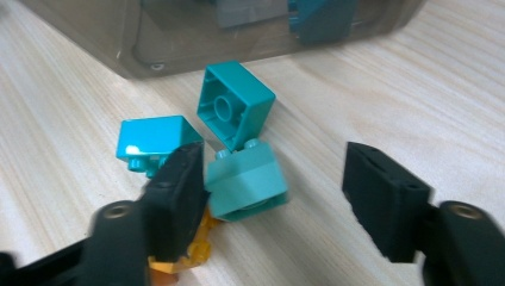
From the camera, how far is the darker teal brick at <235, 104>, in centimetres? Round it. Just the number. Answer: 12
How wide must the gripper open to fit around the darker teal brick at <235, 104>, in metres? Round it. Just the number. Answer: 0.04
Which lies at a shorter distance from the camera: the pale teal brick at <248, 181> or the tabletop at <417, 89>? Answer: pale teal brick
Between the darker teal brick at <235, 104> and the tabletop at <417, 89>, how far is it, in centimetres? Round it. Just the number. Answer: 10
